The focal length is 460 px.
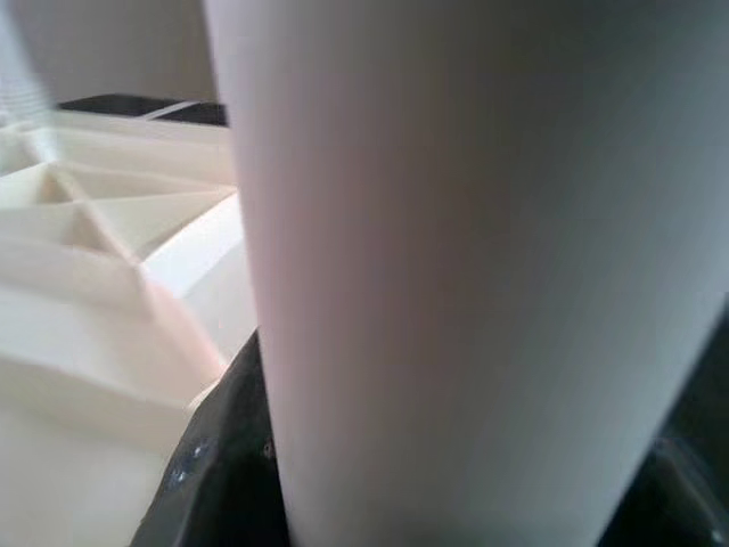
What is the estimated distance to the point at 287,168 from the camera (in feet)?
0.17

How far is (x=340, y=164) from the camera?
0.05m

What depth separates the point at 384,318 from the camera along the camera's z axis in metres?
0.05

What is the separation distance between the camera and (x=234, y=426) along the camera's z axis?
6.1cm

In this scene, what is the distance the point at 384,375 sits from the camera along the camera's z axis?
0.06 meters

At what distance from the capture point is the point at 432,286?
49 millimetres

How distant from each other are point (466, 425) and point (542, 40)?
42mm

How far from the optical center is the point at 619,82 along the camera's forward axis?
0.04 meters

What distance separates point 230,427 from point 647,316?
52mm

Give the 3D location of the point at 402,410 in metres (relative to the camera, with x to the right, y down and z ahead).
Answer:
(0.005, 0.017, 0.056)

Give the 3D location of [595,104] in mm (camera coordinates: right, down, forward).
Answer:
(21, -15, 42)

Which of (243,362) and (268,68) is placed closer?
(268,68)

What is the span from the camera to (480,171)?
4.5 cm

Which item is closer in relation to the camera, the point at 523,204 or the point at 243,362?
the point at 523,204

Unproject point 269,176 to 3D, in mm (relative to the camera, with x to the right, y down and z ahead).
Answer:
(-11, -11, 54)

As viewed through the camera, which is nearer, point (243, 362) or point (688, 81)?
point (688, 81)

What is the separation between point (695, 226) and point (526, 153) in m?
0.02

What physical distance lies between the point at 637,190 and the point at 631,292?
11 millimetres

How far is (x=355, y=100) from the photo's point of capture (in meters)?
0.05

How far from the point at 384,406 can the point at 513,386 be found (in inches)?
0.60
